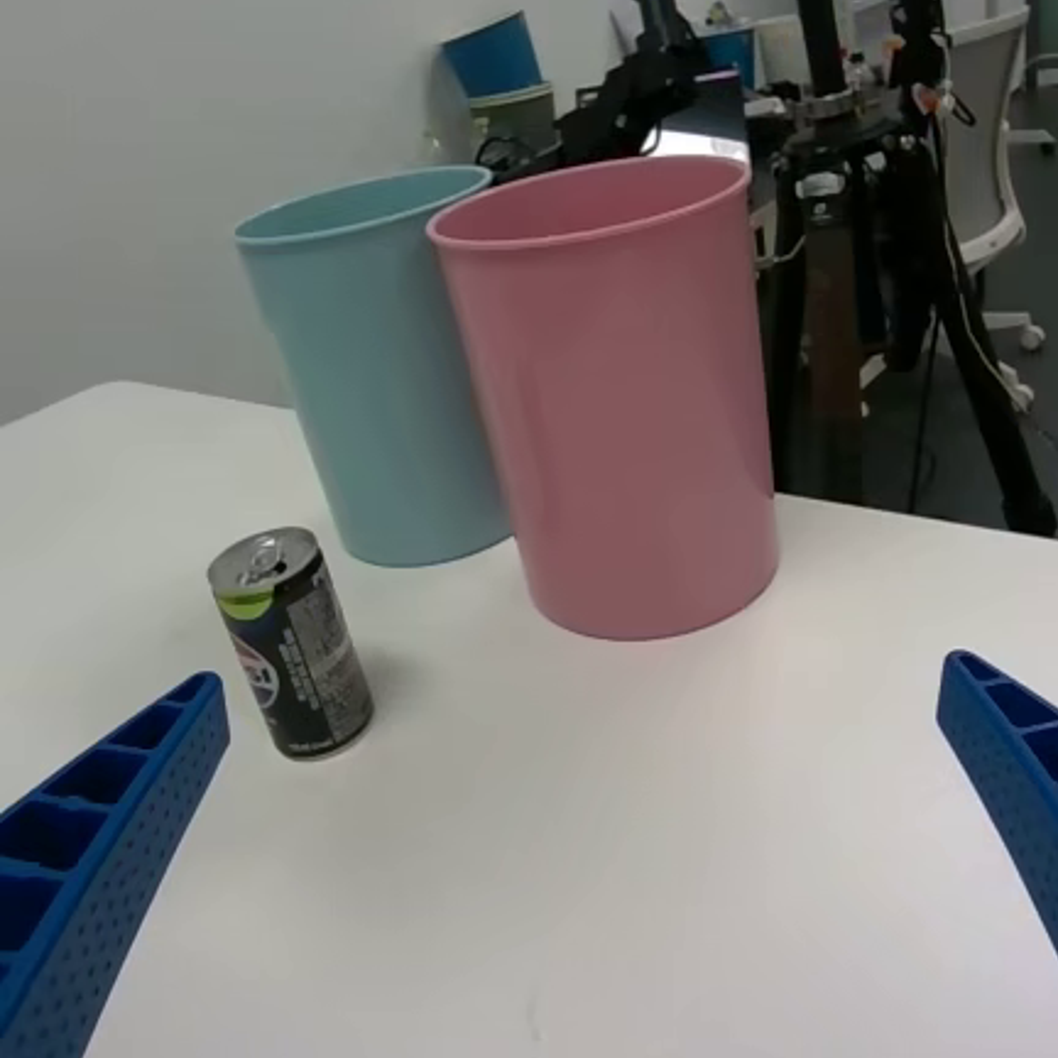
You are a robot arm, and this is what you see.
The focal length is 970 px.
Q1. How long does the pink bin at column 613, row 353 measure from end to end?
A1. About 0.265 m

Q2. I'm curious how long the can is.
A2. About 0.113 m

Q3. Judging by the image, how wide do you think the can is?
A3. About 0.050 m

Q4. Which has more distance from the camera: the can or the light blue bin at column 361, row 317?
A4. The light blue bin

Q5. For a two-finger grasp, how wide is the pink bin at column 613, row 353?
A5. About 0.141 m

